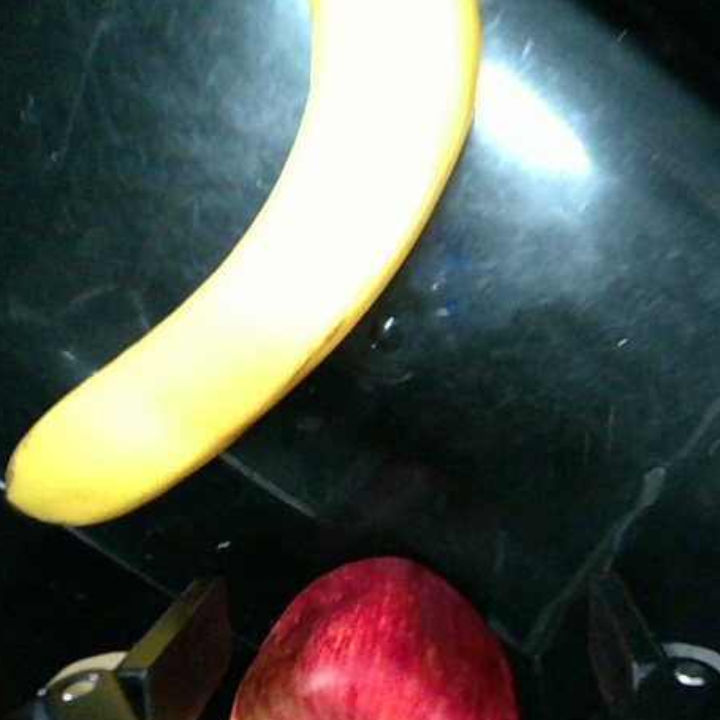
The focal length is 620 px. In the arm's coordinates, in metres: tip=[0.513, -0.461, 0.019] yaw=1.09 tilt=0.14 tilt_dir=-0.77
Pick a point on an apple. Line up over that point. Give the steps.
Apple: at (375, 649)
Spot straight below the gripper: (412, 589)
Gap right in the picture ~ -0.005 m
Gap up in the picture ~ 0.004 m
Picture right, in the arm's axes = (cos(yaw), sin(yaw)) = (cos(1.09), sin(1.09)) = (0.462, 0.887)
Picture up, in the arm's axes = (-sin(yaw), cos(yaw)) = (-0.887, 0.462)
Move = gap right * picture right + gap up * picture up = -0.005 * (0.462, 0.887) + 0.004 * (-0.887, 0.462) = (-0.006, -0.003) m
Goal = tip + move = (0.513, -0.461) + (-0.006, -0.003) = (0.507, -0.464) m
Length of the move = sqrt((-0.006)**2 + (-0.003)**2) = 0.007 m
Lined up before moving (within 0.02 m)? 0.007 < 0.02, so yes
